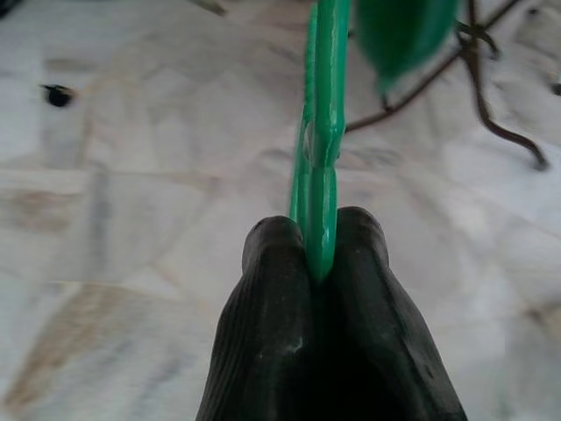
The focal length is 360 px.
Operator: How far back from the lens is the point at (502, 174)?
Robot: Roughly 0.918 metres from the viewpoint.
Operator: What distance is the point at (523, 244) from the camera at?
Robot: About 0.833 metres.
Operator: Quick one: depth of the point at (479, 239)?
Robot: Around 0.837 metres.
Operator: Report the point-to-point distance between the point at (80, 116) and the point at (502, 174).
Robot: Straight line: 1.188 metres.
Operator: Tell me if the point at (234, 172) is beyond 0.4 metres from the camera.
Robot: Yes
Operator: What is the true 3D distance from the point at (88, 151) to the point at (523, 244)?
Robot: About 1.134 metres.
Operator: How far into the scene is the point at (448, 150), counting from the camera?
Robot: I'd say 0.958 metres.
